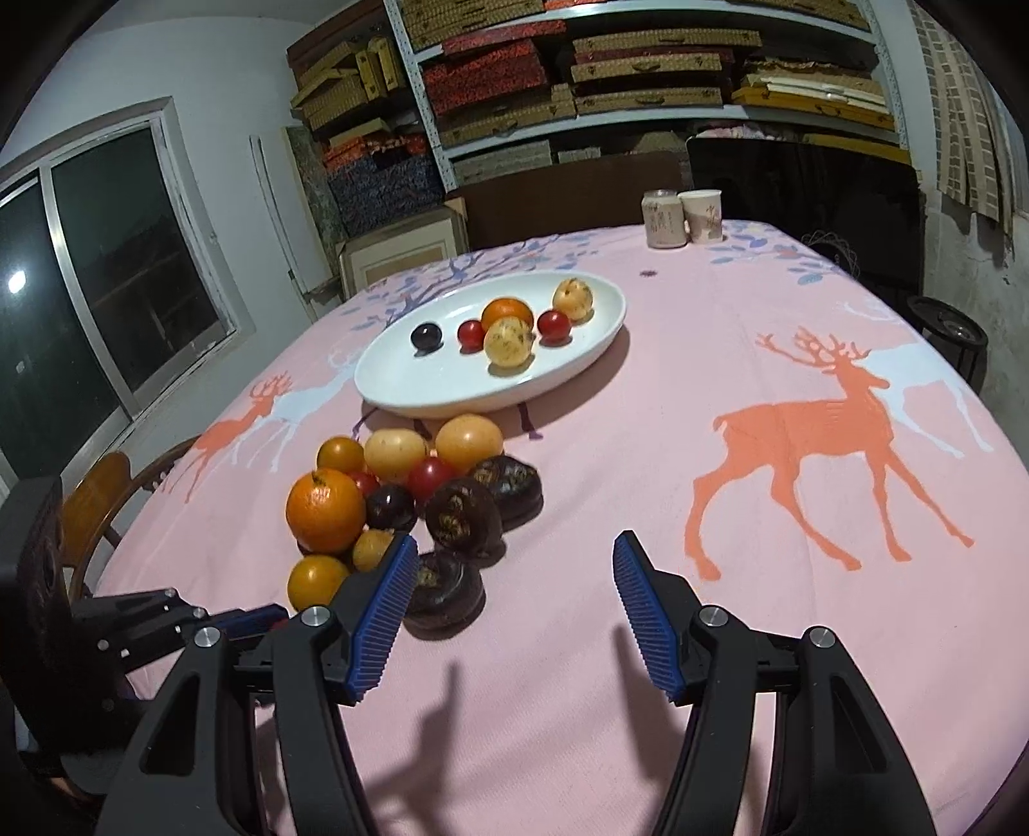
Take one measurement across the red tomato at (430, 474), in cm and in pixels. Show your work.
True size ≈ 2.8 cm
Endpoints: (410, 492), (446, 462)
Size in pixels = √((446 − 410)² + (492 − 462)²) = 47 px
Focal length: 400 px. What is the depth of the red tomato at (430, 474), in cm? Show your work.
Distance = focal length × true size / size in pixels = 400 × 2.8 / 47 = 23.8 cm
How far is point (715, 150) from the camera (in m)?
0.916
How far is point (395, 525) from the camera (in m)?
0.213
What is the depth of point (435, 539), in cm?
19.6
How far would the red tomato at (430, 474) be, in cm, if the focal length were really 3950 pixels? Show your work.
Distance = focal length × true size / size in pixels = 3950 × 2.8 / 47 = 235.3 cm
